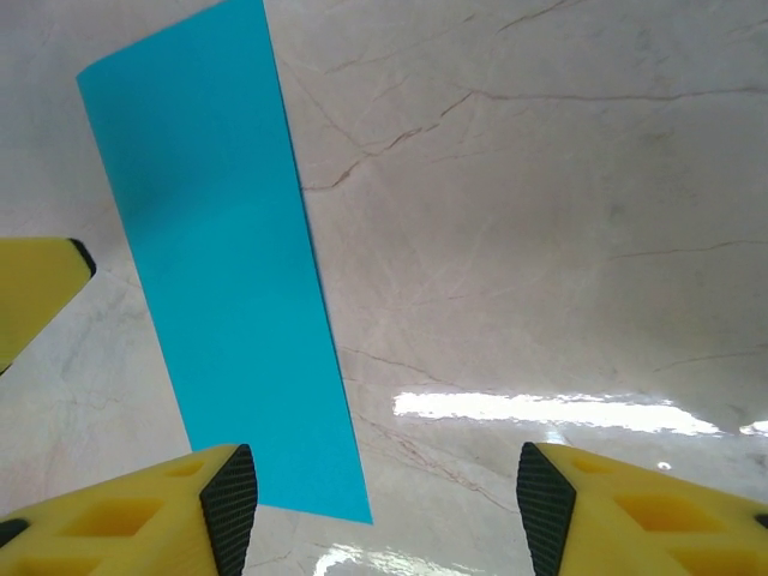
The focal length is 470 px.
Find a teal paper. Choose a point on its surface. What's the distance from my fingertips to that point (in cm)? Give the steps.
Where the fingertips would meet: pixel (385, 467), depth ~ 9.3 cm
Teal paper: pixel (185, 105), depth ~ 17.7 cm
Ahead = object depth - fingertip depth = 17.7 - 9.3 = 8.4 cm
Right of the fingertips ~ -7.4 cm
Down from the fingertips ~ -10.5 cm
Distance = sqrt(ahead**2 + right**2 + down**2) = sqrt(8.4**2 + (-7.4)**2 + (-10.5)**2) = 15.3 cm
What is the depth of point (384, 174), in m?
0.140
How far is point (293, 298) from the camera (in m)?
0.170
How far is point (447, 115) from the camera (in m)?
0.126
